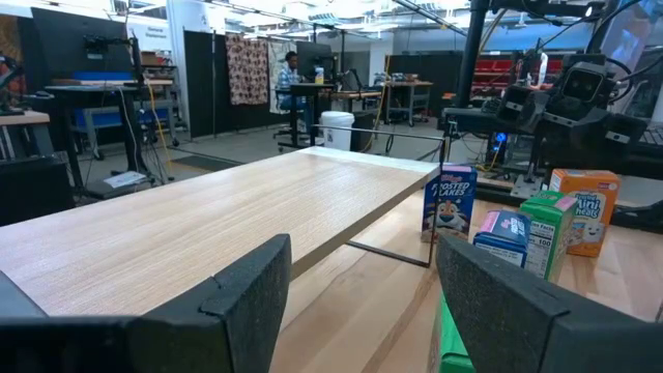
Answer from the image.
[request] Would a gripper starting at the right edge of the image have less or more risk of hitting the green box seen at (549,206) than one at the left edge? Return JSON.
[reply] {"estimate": "more"}
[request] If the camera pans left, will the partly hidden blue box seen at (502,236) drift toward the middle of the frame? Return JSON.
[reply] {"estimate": "no"}
